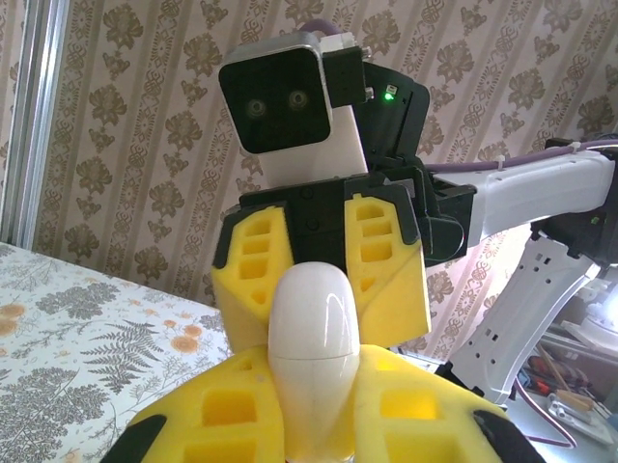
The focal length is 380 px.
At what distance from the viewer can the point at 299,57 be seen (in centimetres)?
14.6

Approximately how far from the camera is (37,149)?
0.679 metres

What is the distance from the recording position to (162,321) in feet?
2.023

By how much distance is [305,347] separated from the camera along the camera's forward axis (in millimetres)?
75

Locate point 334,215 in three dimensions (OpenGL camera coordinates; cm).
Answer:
(1.0, 0.8, -17.6)

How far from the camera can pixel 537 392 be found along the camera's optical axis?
808 mm

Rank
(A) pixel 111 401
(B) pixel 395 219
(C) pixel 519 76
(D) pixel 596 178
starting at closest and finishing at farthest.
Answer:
(B) pixel 395 219, (D) pixel 596 178, (A) pixel 111 401, (C) pixel 519 76

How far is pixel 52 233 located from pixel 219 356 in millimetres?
443

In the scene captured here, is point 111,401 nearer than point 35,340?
Yes

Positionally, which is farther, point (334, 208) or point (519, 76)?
point (519, 76)

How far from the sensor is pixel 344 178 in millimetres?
173

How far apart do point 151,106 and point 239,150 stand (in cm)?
17.6

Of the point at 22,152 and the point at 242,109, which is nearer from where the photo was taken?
the point at 242,109

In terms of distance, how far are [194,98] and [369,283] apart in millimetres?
654

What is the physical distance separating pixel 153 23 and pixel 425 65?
47.8cm

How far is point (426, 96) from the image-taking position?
252 millimetres

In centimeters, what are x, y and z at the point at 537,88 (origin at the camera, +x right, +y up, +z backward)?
(40.4, 25.9, -66.8)

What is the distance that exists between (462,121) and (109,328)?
2.243 ft

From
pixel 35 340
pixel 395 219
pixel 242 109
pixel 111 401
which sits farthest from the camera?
pixel 35 340

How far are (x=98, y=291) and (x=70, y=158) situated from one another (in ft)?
0.867

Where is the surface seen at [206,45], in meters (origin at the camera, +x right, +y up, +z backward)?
(-0.185, 0.325, -0.651)

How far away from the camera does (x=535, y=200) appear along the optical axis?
0.339 m

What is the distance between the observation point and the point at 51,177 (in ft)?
2.322
